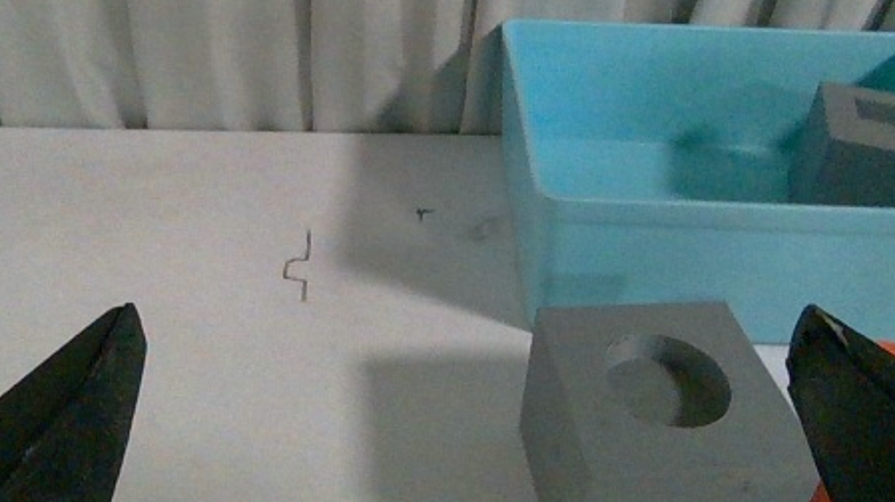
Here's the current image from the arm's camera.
Operator: How far am I from the round-hole cube, measured at the fingertips? [meters] Use a full sentence.
Robot: The straight-line distance between the gripper tips and the round-hole cube is 0.234 m.
